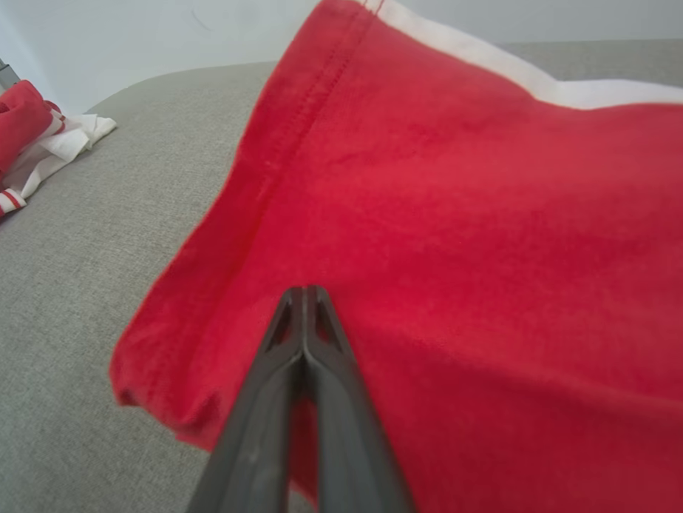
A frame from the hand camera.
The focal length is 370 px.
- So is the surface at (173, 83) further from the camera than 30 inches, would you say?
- Nope.
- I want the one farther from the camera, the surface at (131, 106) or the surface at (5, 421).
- The surface at (131, 106), it's more distant.
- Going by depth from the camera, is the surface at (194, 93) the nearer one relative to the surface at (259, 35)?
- Yep.
